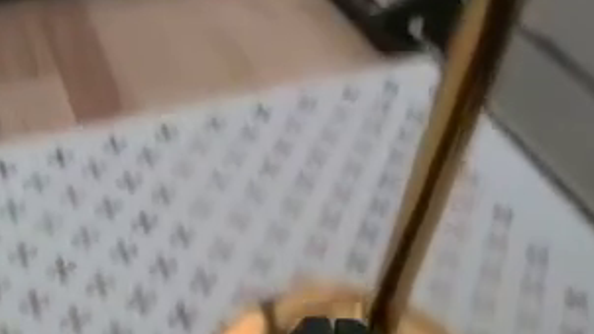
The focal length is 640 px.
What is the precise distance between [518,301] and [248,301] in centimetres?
6.9

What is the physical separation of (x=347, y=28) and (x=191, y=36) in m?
0.119

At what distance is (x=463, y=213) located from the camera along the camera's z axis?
0.185m

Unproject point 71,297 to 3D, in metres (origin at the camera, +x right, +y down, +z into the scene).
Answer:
(-0.054, 0.031, 0.150)

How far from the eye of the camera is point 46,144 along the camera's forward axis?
18.6cm

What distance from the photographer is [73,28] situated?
473mm

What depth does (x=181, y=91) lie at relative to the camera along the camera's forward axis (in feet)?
1.429

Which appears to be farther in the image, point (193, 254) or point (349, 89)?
point (349, 89)

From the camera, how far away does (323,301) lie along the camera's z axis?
0.152 m

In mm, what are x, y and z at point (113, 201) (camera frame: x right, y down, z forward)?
(-50, 9, 173)

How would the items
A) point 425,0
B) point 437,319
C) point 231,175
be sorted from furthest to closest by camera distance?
point 425,0, point 231,175, point 437,319

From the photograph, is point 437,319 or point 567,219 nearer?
point 437,319

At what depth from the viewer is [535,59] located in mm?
2144

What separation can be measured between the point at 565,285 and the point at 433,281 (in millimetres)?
36

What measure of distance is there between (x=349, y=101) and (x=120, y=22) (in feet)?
1.051

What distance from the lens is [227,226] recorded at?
0.171 metres

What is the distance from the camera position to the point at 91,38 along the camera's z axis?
0.467 meters

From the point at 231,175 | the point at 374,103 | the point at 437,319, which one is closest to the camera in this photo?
the point at 437,319

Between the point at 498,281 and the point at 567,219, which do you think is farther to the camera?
the point at 567,219

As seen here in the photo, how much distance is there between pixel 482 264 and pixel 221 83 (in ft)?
0.995

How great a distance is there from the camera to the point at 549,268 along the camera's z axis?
0.173 m

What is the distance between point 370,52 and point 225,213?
338mm

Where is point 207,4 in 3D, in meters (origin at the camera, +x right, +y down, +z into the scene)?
(-0.071, -0.126, 0.518)
